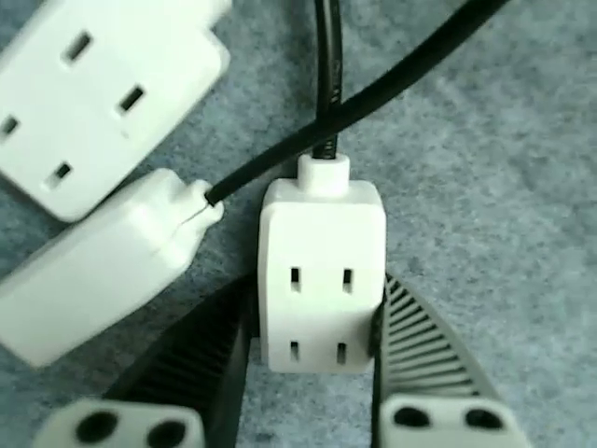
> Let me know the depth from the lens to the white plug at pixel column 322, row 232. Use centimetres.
9.0 cm
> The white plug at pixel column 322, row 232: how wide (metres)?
0.028 m
